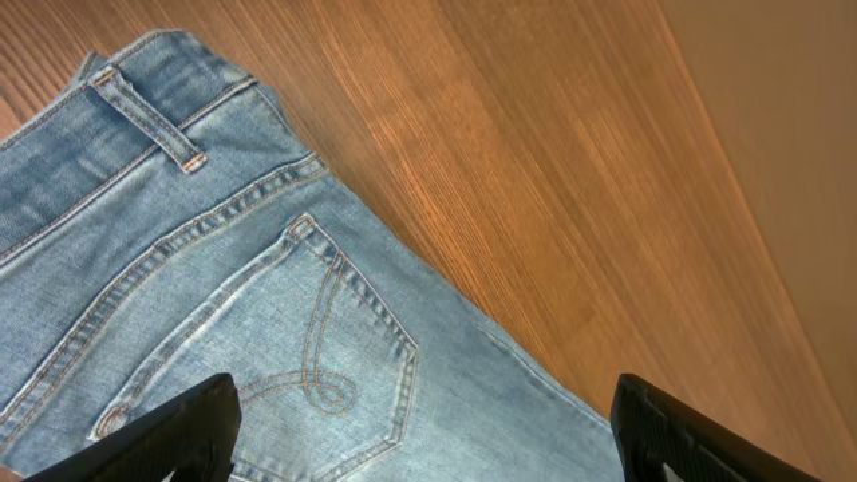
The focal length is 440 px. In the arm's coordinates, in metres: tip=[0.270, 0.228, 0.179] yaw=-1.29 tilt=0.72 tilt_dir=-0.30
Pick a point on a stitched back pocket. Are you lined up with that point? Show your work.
Stitched back pocket: pixel (296, 328)
Where the gripper would land if it went straight down: (293, 331)
Error right in the image ≈ 0.002 m
Error up in the image ≈ 0.002 m
Image right, in the arm's axes = (cos(yaw), sin(yaw)) = (cos(-1.29), sin(-1.29)) = (0.277, -0.961)
Image up, in the arm's axes = (-sin(yaw), cos(yaw)) = (0.961, 0.277)
Move = error right · image right + error up · image up = 0.002 · (0.277, -0.961) + 0.002 · (0.961, 0.277) = (0.002, -0.001) m
New position = tip + move = (0.270, 0.228) + (0.002, -0.001) = (0.272, 0.227) m
Length of the move = √(0.002² + (-0.001)²) = 0.002 m
Lined up (within 0.02 m)? 0.002 < 0.02, so yes
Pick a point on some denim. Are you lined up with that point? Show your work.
Denim: pixel (201, 263)
Where the gripper would land if it went straight down: (293, 331)
Error right in the image ≈ -0.054 m
Error up in the image ≈ 0.041 m
Image right, in the arm's axes = (cos(yaw), sin(yaw)) = (cos(-1.29), sin(-1.29)) = (0.277, -0.961)
Image up, in the arm's axes = (-sin(yaw), cos(yaw)) = (0.961, 0.277)
Move = error right · image right + error up · image up = -0.054 · (0.277, -0.961) + 0.041 · (0.961, 0.277) = (0.024, 0.063) m
New position = tip + move = (0.270, 0.228) + (0.024, 0.063) = (0.294, 0.291) m
Length of the move = √(0.024² + 0.063²) = 0.067 m
Lined up (within 0.02 m)? 0.067 ≥ 0.02, so no
